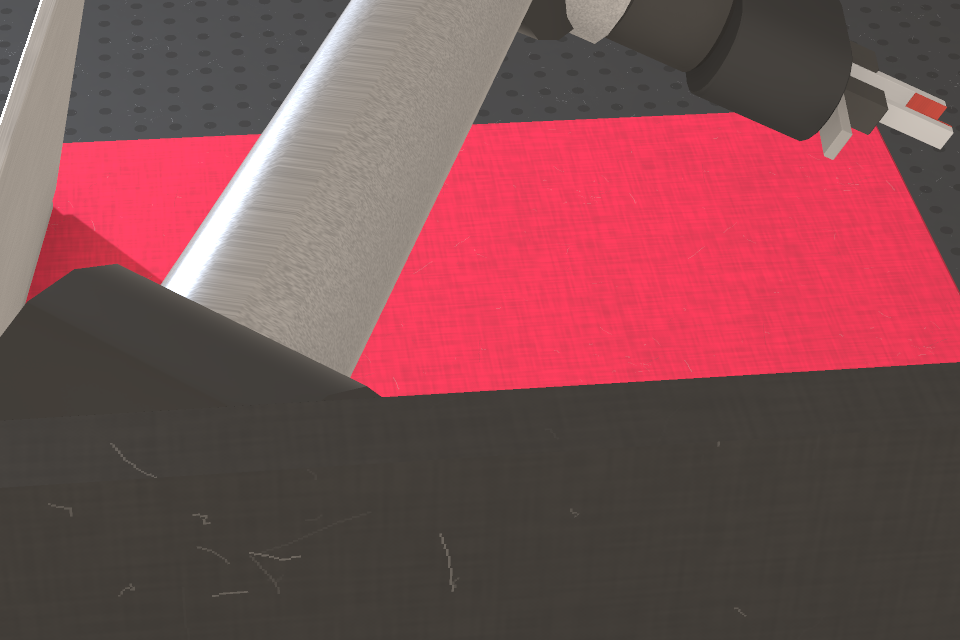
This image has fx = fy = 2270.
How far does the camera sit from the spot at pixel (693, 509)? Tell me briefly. 46.3 cm from the camera.
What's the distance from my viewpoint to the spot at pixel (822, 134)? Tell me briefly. I'd say 110.6 cm.
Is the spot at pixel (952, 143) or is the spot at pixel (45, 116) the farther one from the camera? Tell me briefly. The spot at pixel (952, 143) is deeper.
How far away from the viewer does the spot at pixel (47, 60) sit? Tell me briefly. The depth is 107.0 cm.
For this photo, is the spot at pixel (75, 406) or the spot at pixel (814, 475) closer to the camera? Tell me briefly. The spot at pixel (814, 475) is closer to the camera.
